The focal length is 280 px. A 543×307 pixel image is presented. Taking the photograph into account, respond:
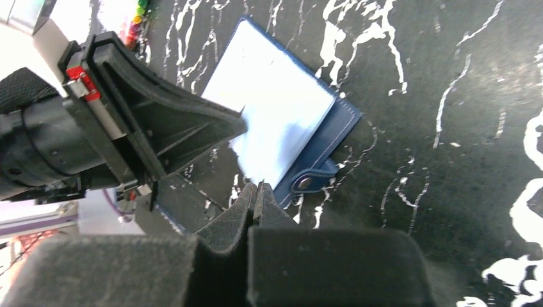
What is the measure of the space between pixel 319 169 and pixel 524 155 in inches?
4.63

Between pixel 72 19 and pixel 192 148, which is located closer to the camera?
pixel 192 148

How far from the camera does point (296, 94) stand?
0.219 metres

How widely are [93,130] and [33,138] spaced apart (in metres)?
0.040

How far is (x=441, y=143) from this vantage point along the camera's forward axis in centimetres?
16.3

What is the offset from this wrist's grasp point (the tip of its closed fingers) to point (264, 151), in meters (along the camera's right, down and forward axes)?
(0.001, -0.022, 0.092)

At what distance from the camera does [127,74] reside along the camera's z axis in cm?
16.4

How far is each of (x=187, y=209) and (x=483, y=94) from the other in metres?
0.319

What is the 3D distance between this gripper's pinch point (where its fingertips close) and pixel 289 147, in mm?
81

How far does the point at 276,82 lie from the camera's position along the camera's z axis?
0.231 meters

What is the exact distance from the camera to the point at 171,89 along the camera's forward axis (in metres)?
0.207

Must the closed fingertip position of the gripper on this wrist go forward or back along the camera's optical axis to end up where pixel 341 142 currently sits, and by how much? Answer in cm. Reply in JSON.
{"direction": "forward", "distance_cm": 5.7}

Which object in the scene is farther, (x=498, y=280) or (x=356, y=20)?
(x=356, y=20)

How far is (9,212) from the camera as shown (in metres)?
0.606

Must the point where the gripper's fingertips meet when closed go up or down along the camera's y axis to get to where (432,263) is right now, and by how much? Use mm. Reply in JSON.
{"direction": "down", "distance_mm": 48}

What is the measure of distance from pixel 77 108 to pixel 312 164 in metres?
0.158

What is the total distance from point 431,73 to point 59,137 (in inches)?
9.12

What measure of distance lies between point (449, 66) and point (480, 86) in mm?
20

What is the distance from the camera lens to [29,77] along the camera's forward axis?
165mm

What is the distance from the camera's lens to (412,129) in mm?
174

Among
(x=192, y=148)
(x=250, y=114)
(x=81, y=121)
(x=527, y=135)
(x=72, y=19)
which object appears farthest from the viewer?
(x=72, y=19)

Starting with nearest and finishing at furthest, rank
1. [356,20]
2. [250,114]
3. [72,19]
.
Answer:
[356,20]
[250,114]
[72,19]

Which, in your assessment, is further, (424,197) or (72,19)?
(72,19)

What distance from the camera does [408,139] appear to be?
175 millimetres

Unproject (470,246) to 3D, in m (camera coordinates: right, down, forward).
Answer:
(0.113, 0.051, 0.156)

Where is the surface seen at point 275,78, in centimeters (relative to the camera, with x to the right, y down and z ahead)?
(0.3, -6.5, 23.2)

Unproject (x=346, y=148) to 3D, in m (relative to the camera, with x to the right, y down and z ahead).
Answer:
(0.055, -0.006, 0.203)
